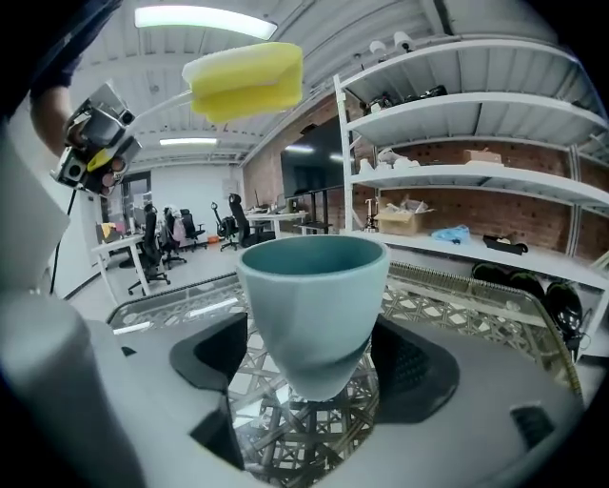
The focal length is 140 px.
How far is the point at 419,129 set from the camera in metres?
0.73

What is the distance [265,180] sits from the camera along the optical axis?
3.21 meters

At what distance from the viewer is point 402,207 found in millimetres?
999

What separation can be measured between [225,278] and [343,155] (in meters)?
1.09

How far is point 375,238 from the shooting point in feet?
3.02

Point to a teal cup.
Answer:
(311,306)

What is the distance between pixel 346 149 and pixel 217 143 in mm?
3615

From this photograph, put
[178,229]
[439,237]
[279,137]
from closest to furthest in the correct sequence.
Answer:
[439,237] < [178,229] < [279,137]

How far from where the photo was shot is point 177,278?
1.74 metres

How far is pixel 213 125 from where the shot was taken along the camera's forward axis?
7.108 feet

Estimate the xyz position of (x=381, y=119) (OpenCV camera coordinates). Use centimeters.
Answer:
(49.9, -81.3, 70.0)

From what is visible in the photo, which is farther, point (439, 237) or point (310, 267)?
point (439, 237)

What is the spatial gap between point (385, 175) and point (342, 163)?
0.55 meters

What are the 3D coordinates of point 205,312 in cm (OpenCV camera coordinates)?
(-17.0, 11.7, 20.3)

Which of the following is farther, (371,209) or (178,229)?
(178,229)

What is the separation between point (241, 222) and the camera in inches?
76.05

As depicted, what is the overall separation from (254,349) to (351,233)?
3.351 feet

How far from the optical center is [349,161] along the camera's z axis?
0.95 meters
